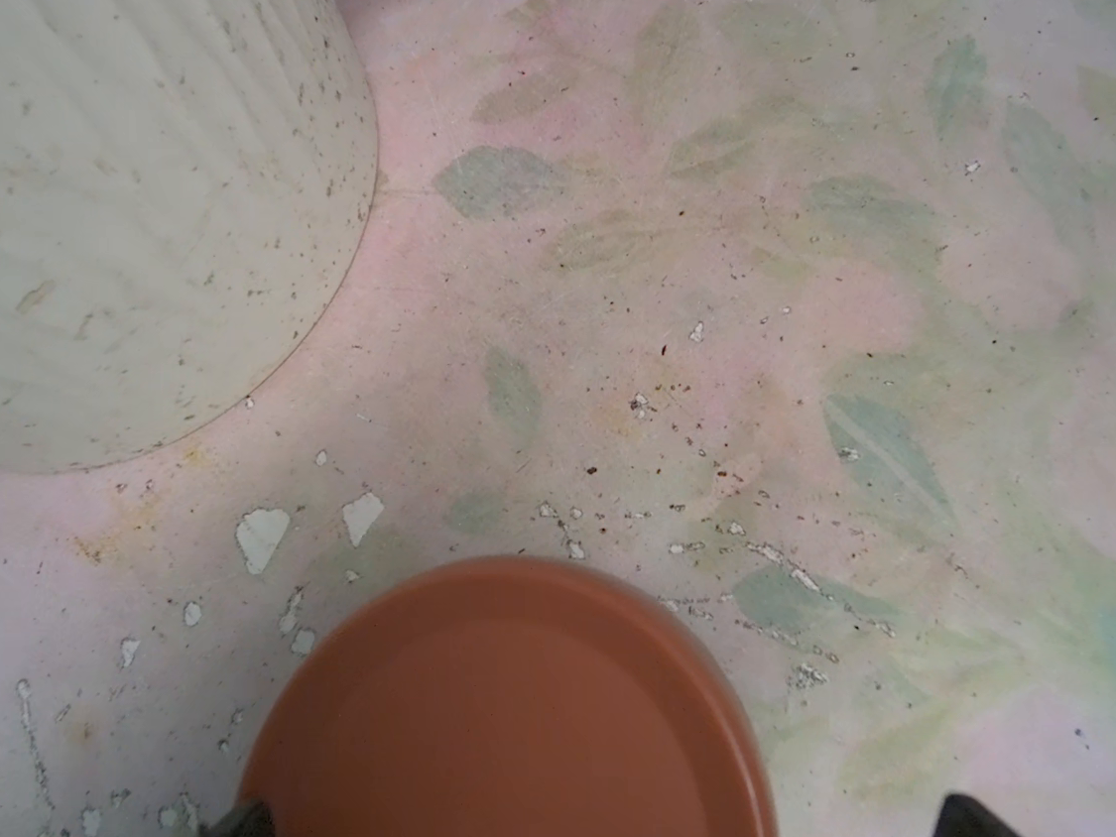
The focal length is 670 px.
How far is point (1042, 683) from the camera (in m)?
0.19
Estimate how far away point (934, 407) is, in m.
0.21
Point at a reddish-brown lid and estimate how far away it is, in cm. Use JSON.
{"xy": [508, 770], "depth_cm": 10.3}
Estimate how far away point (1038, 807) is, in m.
0.18
